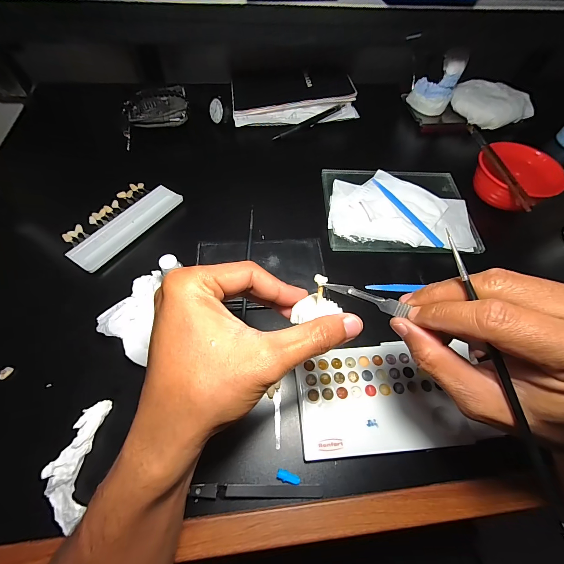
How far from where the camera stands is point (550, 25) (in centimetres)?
54.9

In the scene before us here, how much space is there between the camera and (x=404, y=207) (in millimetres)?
386

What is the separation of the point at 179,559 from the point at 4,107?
2.623ft

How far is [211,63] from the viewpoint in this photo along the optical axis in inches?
20.32

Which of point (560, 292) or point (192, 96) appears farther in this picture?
point (192, 96)

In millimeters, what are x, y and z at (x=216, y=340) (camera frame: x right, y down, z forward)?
(-35, 31, 153)

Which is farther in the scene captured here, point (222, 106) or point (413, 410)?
point (222, 106)

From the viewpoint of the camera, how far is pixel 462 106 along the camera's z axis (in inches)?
19.54

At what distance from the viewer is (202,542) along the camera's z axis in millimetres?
214

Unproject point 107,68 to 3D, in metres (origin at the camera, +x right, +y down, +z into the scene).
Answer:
(-0.323, -0.396, 0.526)

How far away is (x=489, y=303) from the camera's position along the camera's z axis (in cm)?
13.7

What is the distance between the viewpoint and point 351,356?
285 millimetres

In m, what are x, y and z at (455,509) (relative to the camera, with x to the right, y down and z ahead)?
(0.141, 0.186, 0.231)

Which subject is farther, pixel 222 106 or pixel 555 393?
pixel 222 106

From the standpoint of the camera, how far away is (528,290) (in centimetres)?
14.0

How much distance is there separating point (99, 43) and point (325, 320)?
2.104 ft

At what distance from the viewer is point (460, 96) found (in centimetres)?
49.9

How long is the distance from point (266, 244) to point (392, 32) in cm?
45.0

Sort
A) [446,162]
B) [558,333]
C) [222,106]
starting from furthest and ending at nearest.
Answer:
[446,162] → [222,106] → [558,333]

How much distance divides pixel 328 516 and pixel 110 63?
744 millimetres

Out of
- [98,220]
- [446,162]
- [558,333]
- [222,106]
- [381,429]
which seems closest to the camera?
[558,333]

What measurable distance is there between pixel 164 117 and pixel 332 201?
293 millimetres

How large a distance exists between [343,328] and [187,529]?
202 millimetres
